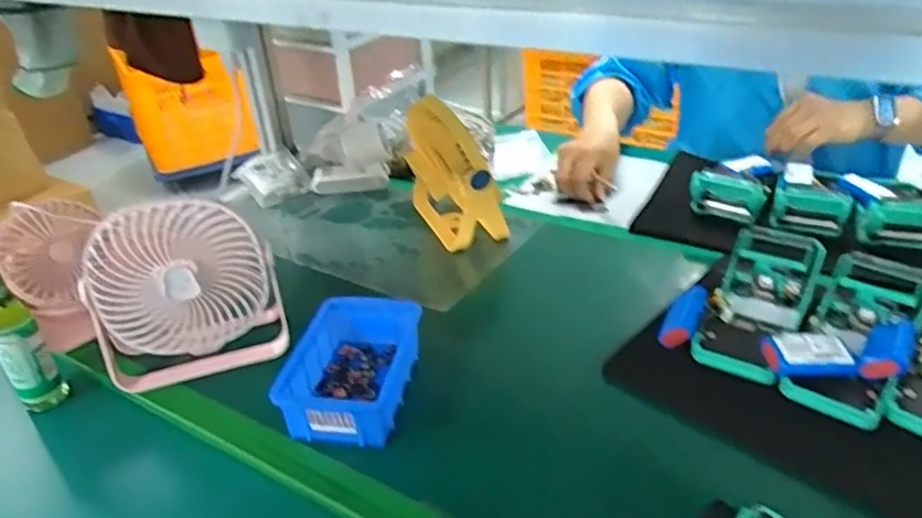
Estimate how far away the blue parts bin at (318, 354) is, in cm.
59.6
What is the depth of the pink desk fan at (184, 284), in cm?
62.2
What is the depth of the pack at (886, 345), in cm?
55.9
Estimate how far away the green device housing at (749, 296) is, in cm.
62.9
